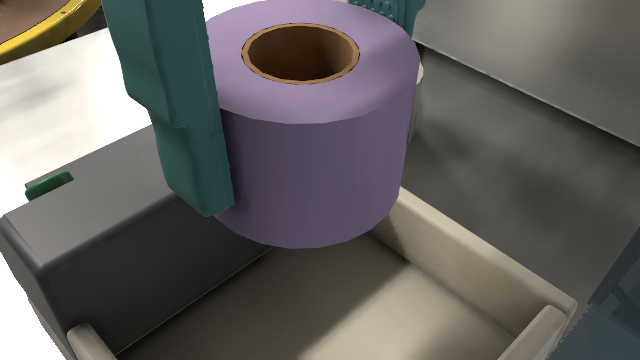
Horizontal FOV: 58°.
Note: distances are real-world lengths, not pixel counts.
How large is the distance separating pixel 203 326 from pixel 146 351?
29 mm

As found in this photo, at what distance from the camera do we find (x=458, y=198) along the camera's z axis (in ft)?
1.402

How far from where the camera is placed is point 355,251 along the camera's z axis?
0.323 meters

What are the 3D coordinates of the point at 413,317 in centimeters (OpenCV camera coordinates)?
(4.7, 6.9, 29.1)

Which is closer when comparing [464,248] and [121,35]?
[121,35]

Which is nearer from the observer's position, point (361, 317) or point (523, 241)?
point (361, 317)

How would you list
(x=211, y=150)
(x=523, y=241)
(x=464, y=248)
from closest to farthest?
(x=211, y=150), (x=464, y=248), (x=523, y=241)

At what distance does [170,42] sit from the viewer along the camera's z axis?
139 millimetres

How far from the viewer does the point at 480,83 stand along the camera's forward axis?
0.542m

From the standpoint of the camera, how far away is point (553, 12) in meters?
0.449

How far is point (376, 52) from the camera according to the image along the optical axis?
0.185 metres

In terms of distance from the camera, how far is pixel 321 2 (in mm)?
210

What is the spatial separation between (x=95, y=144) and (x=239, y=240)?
23.0 cm

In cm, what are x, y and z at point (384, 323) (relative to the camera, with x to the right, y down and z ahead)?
(3.2, 7.2, 28.9)

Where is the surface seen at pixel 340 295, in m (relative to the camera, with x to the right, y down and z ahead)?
(0.011, 0.060, 0.301)

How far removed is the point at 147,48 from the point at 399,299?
0.665 feet

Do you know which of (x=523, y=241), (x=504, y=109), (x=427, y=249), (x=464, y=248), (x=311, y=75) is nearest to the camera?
(x=311, y=75)

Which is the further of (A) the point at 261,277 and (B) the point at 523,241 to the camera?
(B) the point at 523,241

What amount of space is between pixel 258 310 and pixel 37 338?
0.142 meters

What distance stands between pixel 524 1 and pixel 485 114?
9.7cm

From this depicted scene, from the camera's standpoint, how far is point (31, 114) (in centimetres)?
49.4

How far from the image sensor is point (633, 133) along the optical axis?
1.470 ft

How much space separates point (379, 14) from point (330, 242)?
82 mm
